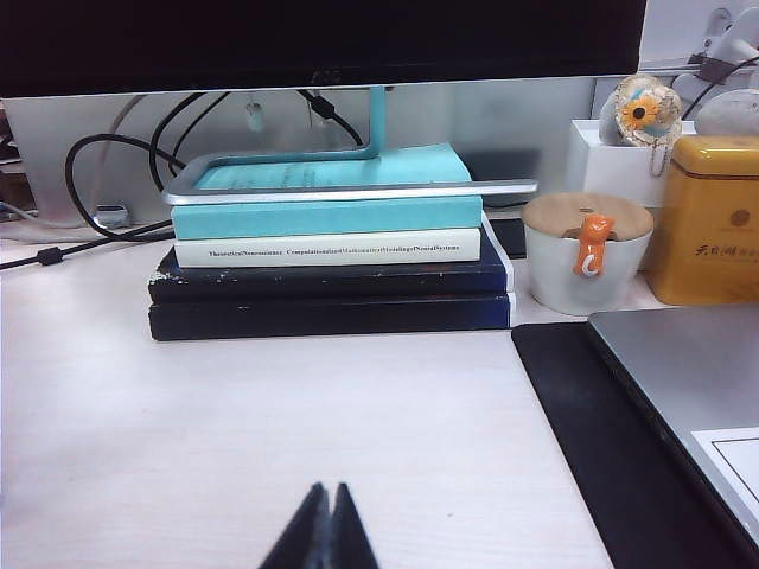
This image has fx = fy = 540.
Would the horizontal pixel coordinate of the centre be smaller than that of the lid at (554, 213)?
Yes
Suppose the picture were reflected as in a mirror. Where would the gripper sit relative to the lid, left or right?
Right
